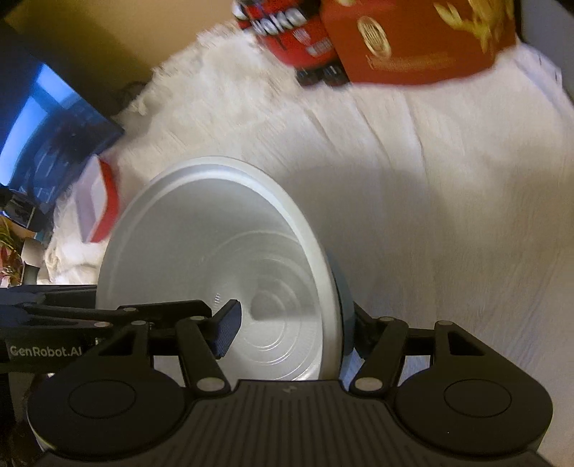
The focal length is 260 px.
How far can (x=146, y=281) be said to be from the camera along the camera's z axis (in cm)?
14.2

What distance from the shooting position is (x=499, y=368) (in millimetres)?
49

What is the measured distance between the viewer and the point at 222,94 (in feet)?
1.18

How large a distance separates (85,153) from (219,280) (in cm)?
53.2

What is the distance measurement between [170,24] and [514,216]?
525mm

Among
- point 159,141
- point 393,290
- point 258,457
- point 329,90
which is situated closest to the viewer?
point 258,457

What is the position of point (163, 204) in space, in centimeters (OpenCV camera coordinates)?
(-6.7, -1.9, 13.1)

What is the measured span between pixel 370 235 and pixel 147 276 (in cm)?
17.2

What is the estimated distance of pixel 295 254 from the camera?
0.15 meters

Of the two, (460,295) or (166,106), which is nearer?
(460,295)

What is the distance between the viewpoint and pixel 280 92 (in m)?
0.34

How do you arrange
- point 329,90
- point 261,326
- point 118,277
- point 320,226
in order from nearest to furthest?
point 118,277, point 261,326, point 320,226, point 329,90

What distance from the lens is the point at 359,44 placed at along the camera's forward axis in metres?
0.22

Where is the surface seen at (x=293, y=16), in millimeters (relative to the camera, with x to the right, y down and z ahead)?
(4, -228, 202)

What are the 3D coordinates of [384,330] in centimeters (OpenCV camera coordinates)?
(3.3, 3.1, 8.7)

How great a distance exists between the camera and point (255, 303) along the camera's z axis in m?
0.16

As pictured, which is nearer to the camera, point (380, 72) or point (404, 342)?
point (404, 342)

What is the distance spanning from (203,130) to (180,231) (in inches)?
12.02

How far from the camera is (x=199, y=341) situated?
76 millimetres

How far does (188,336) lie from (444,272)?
18.2cm

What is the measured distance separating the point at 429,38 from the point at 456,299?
0.24 m

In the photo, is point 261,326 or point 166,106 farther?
point 166,106

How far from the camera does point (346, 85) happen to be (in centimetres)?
29.4
